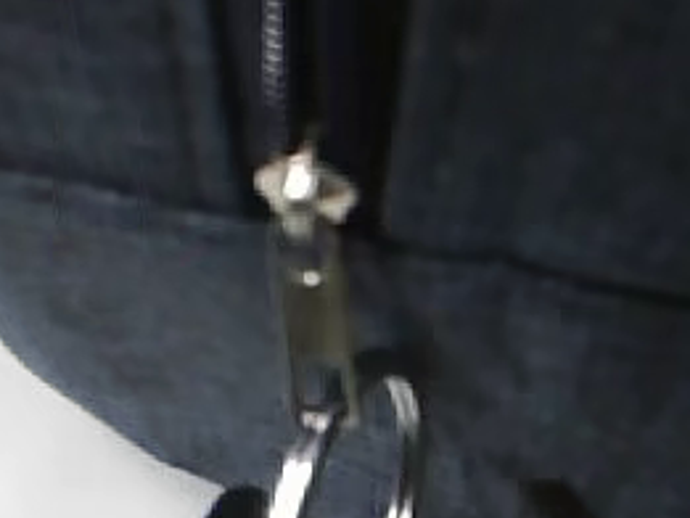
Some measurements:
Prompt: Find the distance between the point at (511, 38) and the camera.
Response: The camera is 7.2 centimeters from the point at (511, 38).

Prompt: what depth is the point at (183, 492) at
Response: Depth: 18.8 centimeters.

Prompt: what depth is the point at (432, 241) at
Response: Roughly 9.3 centimeters from the viewpoint.

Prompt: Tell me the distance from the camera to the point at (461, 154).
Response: Approximately 8.3 centimeters.

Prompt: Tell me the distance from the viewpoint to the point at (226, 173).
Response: Around 9.2 centimeters.

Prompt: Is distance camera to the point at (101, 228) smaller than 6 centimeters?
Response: No

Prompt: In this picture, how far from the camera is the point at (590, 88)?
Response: About 7.4 centimeters.

